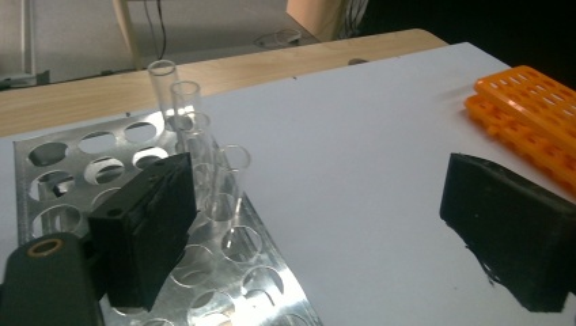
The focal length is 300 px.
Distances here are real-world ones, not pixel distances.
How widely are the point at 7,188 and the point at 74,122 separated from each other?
101 mm

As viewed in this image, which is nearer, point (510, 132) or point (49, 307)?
point (49, 307)

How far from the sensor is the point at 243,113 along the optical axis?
32.2 centimetres

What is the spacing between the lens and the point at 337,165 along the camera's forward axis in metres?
0.29

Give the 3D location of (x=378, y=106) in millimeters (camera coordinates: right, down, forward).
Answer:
(114, -71, 370)

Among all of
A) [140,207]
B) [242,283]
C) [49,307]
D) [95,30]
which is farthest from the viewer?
[95,30]

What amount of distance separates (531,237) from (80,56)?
1.91 meters

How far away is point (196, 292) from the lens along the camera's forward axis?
0.13m

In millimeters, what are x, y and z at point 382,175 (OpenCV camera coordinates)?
(93, 13, 291)

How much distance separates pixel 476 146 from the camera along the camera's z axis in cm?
34.7

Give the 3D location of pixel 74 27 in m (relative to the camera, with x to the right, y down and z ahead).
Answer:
(-1.230, -0.779, 1.682)

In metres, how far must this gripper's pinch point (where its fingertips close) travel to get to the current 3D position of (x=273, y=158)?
0.17

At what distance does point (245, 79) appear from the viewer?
15.68 inches

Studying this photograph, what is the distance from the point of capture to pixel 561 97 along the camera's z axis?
1.180 ft

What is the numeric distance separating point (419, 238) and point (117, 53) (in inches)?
70.42

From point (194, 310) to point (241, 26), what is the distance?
2091 mm

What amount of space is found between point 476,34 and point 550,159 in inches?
40.47

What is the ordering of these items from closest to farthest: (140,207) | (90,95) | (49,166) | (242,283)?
(140,207)
(242,283)
(49,166)
(90,95)

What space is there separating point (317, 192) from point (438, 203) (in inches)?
4.64

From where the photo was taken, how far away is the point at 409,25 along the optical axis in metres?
1.33

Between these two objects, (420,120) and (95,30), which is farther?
(95,30)

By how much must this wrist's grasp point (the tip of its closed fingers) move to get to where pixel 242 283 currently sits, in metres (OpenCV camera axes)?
(-0.030, 0.052, 0.020)

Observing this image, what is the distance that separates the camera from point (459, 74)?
0.46 m

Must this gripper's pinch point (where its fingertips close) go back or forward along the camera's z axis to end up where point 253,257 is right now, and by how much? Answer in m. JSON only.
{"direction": "forward", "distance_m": 0.028}

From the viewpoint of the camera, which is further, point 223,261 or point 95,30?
point 95,30

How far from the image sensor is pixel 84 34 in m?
1.65

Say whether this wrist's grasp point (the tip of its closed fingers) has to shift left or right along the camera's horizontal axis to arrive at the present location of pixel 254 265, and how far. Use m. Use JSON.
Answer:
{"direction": "left", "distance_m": 0.025}
